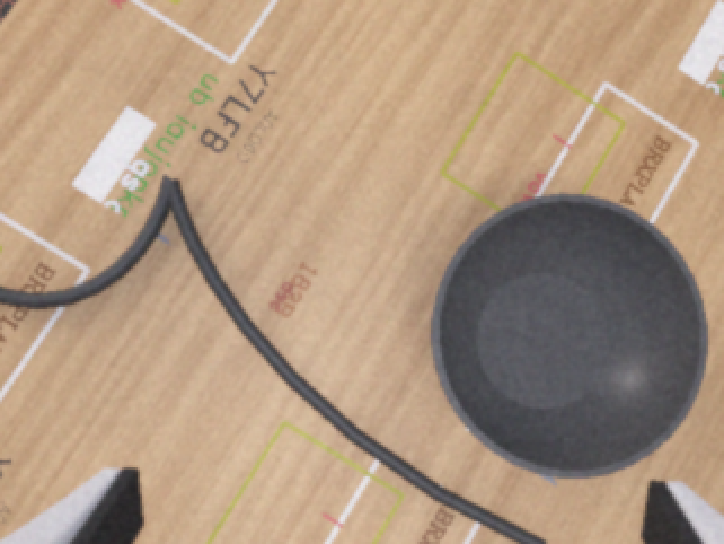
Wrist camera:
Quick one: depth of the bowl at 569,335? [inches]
12.1 inches
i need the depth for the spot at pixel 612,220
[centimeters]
28.7 centimeters
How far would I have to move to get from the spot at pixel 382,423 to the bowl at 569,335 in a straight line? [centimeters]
8.7 centimeters
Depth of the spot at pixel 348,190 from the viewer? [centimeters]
31.7 centimeters
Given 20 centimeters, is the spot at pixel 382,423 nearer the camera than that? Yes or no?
No
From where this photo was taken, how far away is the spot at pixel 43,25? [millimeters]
320 millimeters
